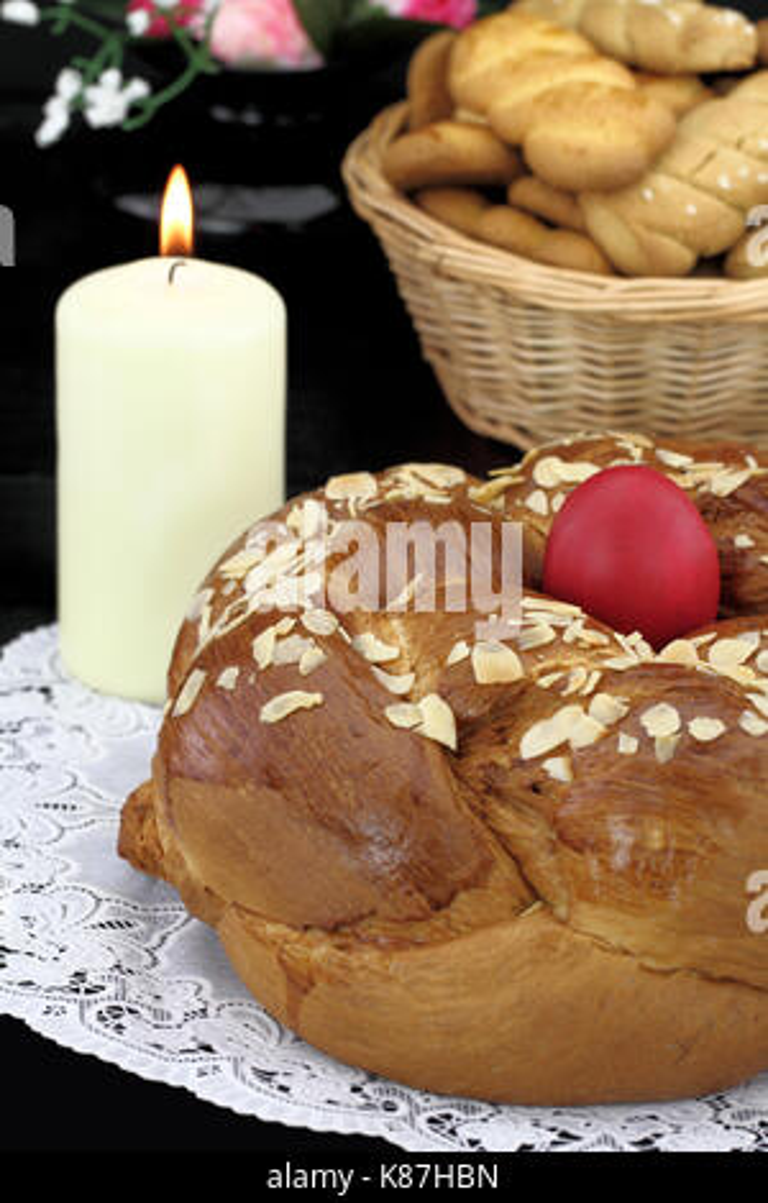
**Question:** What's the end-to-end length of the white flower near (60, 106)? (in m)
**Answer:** About 0.027 m

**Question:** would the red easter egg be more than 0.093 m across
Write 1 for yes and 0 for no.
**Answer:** 0

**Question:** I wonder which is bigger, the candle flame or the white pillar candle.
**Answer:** The white pillar candle

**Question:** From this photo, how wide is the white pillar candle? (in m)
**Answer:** About 0.067 m

